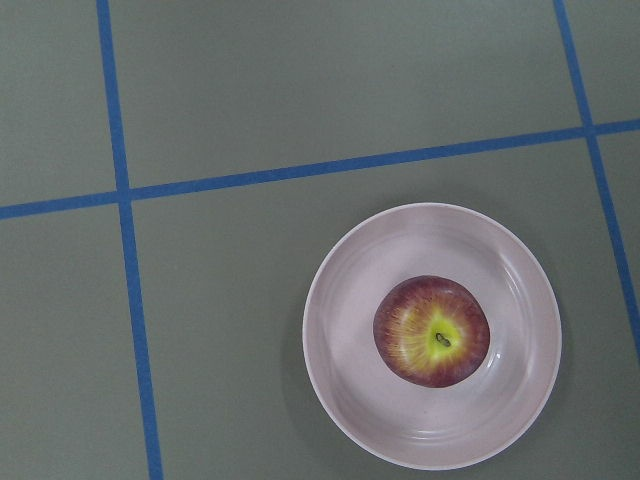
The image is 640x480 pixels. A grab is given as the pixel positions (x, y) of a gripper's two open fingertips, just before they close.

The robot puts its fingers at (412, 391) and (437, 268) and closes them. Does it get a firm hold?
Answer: Yes

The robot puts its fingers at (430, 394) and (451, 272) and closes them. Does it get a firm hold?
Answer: Yes

